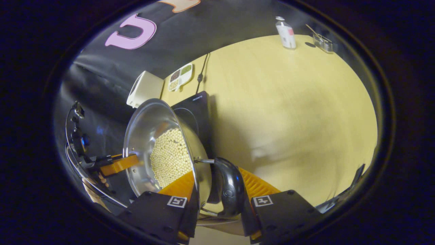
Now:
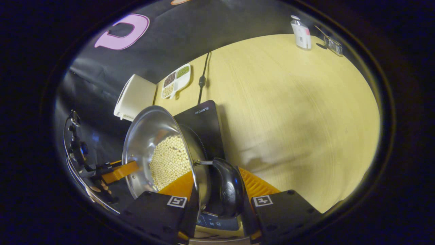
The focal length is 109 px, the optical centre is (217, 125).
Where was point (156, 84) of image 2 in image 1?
[163, 79]
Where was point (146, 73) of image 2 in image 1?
[153, 70]
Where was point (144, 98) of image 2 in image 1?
[154, 90]
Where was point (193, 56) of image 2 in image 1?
[195, 56]
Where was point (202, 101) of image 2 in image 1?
[198, 92]
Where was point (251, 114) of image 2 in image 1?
[233, 101]
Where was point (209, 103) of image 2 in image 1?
[203, 93]
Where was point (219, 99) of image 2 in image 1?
[212, 91]
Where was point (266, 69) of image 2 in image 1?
[250, 68]
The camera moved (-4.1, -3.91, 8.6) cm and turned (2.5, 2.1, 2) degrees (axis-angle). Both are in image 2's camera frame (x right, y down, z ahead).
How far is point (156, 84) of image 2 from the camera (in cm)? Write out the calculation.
In image 1: (163, 79)
Lens distortion: too large to triangulate
Estimated depth ~ 50.9 cm
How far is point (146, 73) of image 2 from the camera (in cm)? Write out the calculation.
In image 1: (153, 70)
Lens distortion: too large to triangulate
Estimated depth ~ 41.7 cm
